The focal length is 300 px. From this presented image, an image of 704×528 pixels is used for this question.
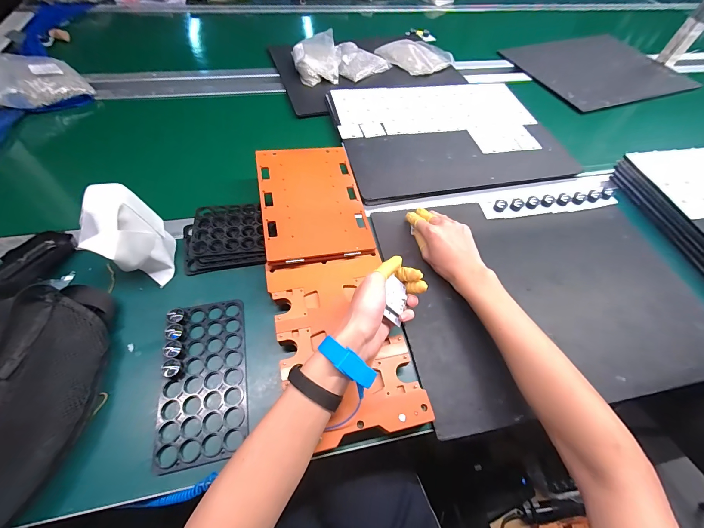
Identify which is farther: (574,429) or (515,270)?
(515,270)

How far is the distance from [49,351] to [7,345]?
0.040 meters

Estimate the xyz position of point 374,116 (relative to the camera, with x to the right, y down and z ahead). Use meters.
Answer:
(0.051, -0.333, 0.682)

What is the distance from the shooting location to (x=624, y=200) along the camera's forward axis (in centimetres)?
58.8

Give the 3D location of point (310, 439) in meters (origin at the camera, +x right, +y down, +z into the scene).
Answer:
(-0.041, 0.172, 0.297)

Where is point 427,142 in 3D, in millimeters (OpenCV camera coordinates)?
(162, -258, 645)

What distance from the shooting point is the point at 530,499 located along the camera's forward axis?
749 millimetres

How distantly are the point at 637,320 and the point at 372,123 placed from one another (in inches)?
23.45

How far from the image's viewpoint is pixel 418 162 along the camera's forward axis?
61.2 centimetres

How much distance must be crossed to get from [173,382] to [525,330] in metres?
0.437

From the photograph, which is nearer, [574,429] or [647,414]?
[574,429]

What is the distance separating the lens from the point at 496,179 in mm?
610

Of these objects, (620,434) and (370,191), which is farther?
(370,191)

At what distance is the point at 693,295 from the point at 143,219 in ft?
2.756

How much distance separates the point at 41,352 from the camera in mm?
357

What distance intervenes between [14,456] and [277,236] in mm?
366

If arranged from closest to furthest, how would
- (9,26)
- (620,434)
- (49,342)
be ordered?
(620,434)
(49,342)
(9,26)

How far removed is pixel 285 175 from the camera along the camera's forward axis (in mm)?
508

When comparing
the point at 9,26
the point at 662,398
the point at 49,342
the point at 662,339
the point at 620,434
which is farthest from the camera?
the point at 9,26

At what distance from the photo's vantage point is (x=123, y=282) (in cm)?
44.2

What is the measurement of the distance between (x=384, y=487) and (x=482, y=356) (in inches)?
9.16

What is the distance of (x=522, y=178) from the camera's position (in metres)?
0.619

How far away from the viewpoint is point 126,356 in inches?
15.35
